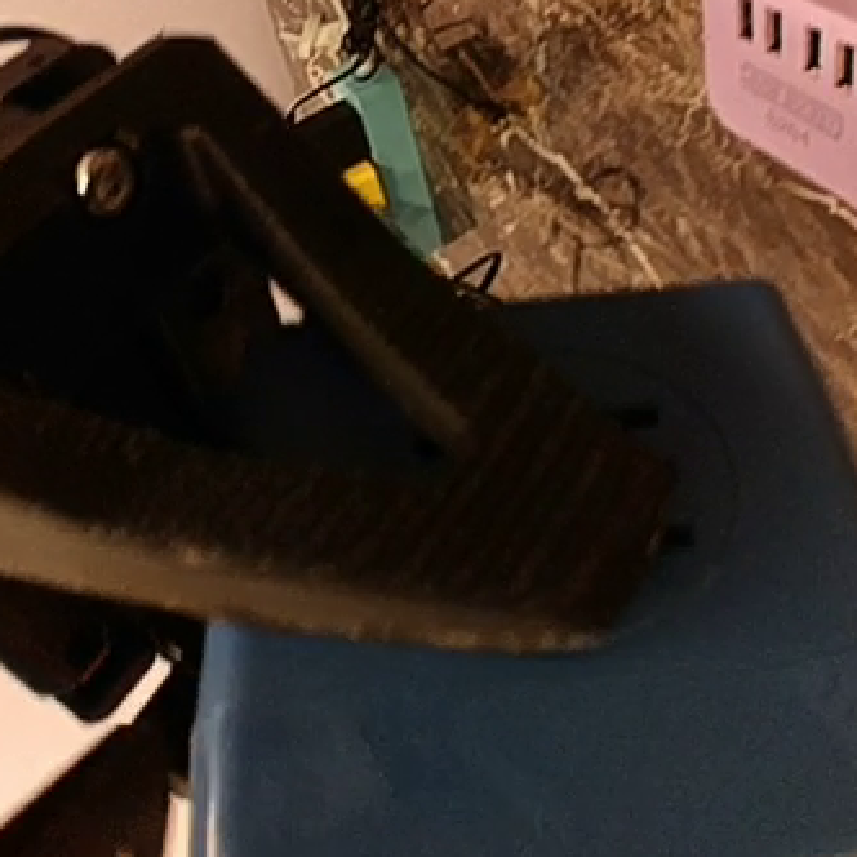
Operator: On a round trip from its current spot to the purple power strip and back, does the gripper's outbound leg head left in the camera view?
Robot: no
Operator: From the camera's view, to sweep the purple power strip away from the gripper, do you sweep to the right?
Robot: yes
